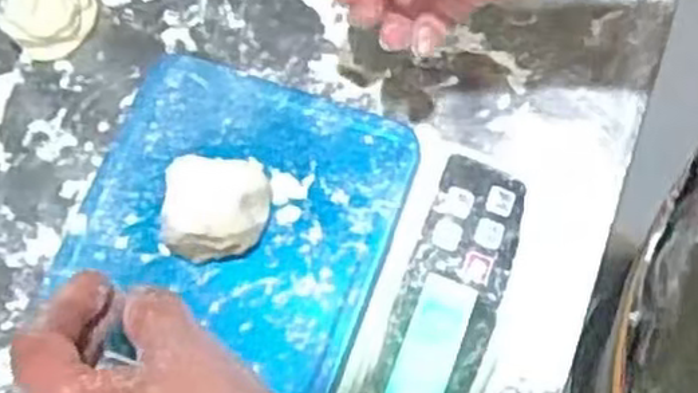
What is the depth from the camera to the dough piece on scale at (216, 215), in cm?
43.8
